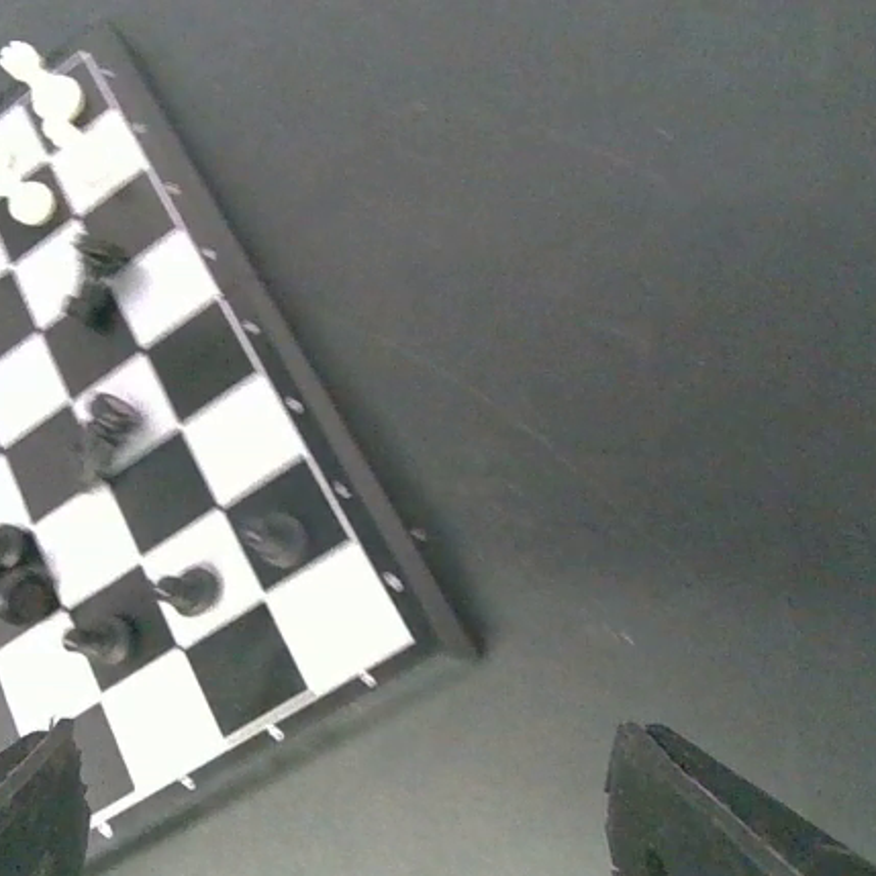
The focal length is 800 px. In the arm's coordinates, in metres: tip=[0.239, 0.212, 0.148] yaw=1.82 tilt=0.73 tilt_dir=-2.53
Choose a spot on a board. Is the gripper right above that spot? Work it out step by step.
Board: pixel (335, 589)
Spot straight below the gripper: (496, 715)
Error right in the image ≈ -0.043 m
Error up in the image ≈ 0.036 m
Image right, in the arm's axes = (cos(yaw), sin(yaw)) = (cos(1.82), sin(1.82)) = (-0.247, 0.969)
Image up, in the arm's axes = (-sin(yaw), cos(yaw)) = (-0.969, -0.247)
Move = error right · image right + error up · image up = -0.043 · (-0.247, 0.969) + 0.036 · (-0.969, -0.247) = (-0.024, -0.051) m
Goal = tip + move = (0.239, 0.212) + (-0.024, -0.051) = (0.215, 0.161) m
Length of the move = √((-0.024)² + (-0.051)²) = 0.056 m
Lined up (within 0.02 m)? 0.056 ≥ 0.02, so no
